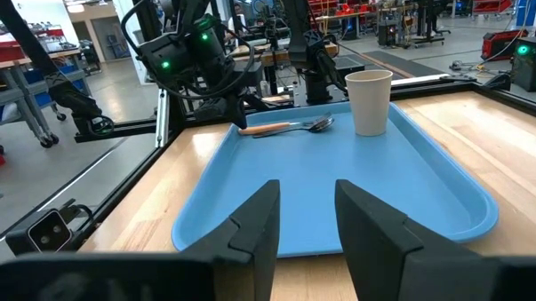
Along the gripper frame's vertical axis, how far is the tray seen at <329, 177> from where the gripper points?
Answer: Move the gripper 14.3 cm down.
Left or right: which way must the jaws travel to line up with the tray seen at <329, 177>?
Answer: Right, I think.
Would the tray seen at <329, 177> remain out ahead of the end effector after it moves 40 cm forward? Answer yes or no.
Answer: No
